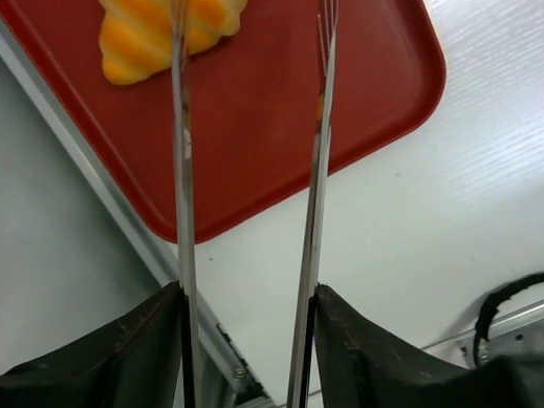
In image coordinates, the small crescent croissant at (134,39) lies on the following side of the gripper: left.
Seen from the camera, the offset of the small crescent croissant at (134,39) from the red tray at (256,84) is 0.069 m to the left, 0.014 m up and 0.031 m back.
